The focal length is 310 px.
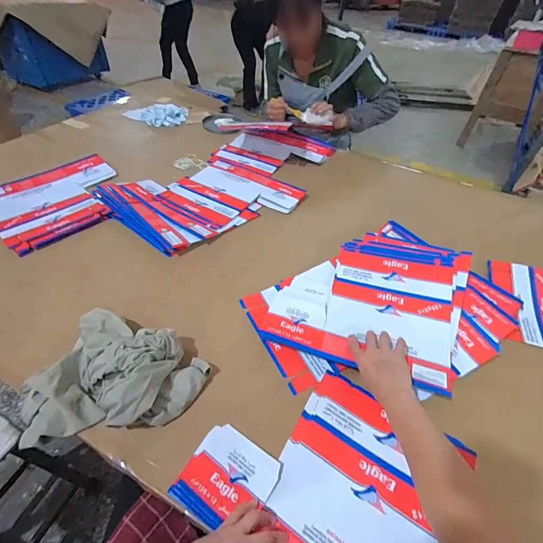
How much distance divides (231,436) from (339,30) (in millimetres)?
1230

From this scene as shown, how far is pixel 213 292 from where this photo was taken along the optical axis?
0.716 meters

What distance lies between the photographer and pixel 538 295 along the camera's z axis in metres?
0.732

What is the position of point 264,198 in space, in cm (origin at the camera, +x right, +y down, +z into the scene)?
(-1.9, -22.2, 95.1)

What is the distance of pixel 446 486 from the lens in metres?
0.336

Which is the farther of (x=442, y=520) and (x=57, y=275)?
(x=57, y=275)

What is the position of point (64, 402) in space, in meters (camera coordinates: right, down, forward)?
(-0.318, 0.201, 0.490)

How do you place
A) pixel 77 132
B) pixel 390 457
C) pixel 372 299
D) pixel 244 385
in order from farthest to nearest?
pixel 77 132
pixel 372 299
pixel 244 385
pixel 390 457

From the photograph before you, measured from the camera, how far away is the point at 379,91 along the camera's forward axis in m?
1.161

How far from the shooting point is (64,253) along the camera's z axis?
78.6cm

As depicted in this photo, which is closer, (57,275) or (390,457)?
(390,457)

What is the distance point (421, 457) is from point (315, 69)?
1.217 m

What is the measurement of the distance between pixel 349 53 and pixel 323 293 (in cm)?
90.6

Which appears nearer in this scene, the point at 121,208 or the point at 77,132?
the point at 121,208

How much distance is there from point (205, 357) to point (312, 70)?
1085 millimetres

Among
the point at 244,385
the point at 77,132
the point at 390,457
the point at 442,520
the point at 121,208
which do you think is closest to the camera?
the point at 442,520

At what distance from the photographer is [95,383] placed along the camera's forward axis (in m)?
0.511

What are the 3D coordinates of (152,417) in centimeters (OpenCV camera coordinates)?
(-18.7, 22.9, 49.7)

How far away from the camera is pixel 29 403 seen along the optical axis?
50.4 centimetres

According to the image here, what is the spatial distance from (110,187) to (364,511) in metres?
0.963

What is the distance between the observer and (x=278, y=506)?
43.5 centimetres

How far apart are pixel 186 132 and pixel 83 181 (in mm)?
474

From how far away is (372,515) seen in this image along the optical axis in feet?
1.435
